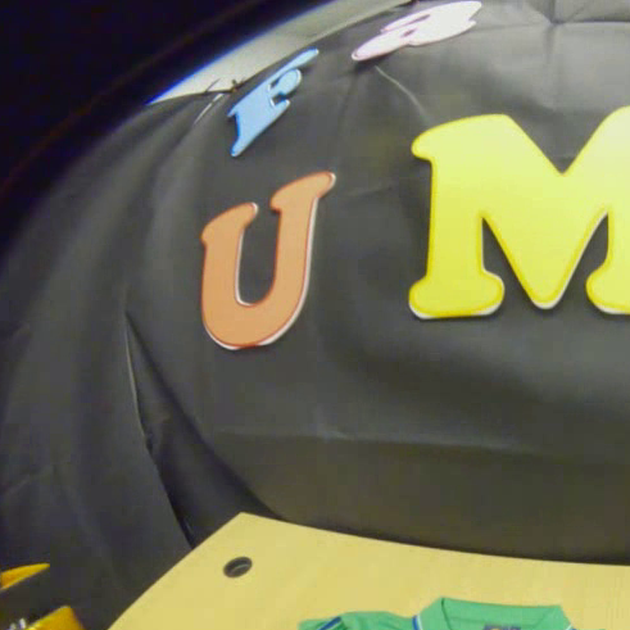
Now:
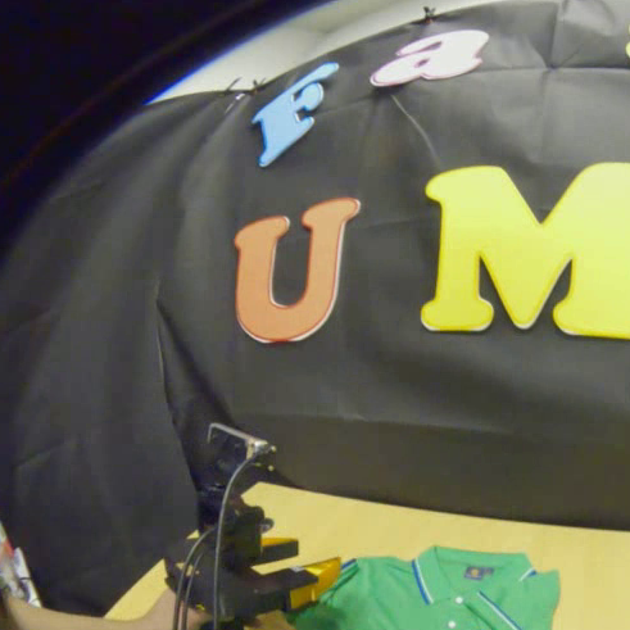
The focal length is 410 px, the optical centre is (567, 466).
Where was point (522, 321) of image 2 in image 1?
[544, 298]
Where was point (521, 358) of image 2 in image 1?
[545, 349]
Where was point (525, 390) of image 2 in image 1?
[553, 391]
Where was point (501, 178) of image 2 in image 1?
[506, 126]
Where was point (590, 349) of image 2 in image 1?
out of view
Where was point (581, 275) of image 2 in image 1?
[621, 234]
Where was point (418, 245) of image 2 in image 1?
[405, 215]
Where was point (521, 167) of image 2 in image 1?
[532, 114]
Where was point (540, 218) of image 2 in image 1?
[561, 168]
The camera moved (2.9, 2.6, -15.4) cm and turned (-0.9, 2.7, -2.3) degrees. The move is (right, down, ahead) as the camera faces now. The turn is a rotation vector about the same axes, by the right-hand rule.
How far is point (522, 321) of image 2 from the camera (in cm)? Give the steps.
Same point in image 1: (544, 298)
Lens distortion: too large to triangulate
Estimated depth ≈ 54.9 cm
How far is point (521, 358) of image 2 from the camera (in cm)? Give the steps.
Same point in image 1: (545, 349)
Lens distortion: too large to triangulate
Estimated depth ≈ 57.3 cm
